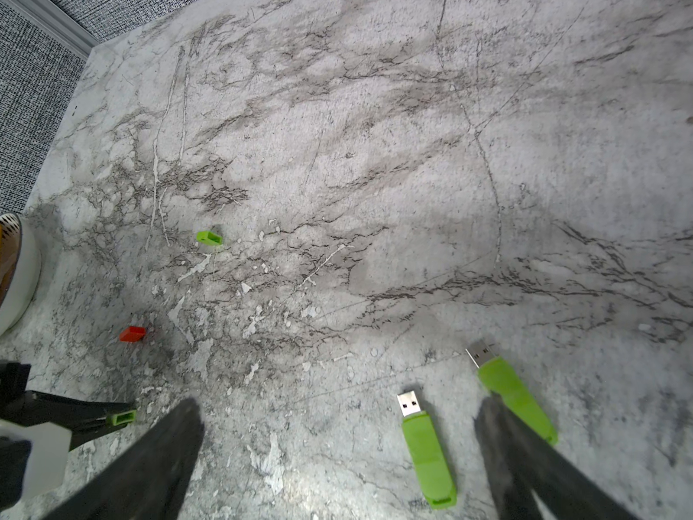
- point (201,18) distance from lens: 45.9cm
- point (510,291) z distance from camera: 18.8cm
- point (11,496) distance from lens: 16.3cm
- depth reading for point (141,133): 43.4cm
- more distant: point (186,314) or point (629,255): point (186,314)
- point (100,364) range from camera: 32.8cm
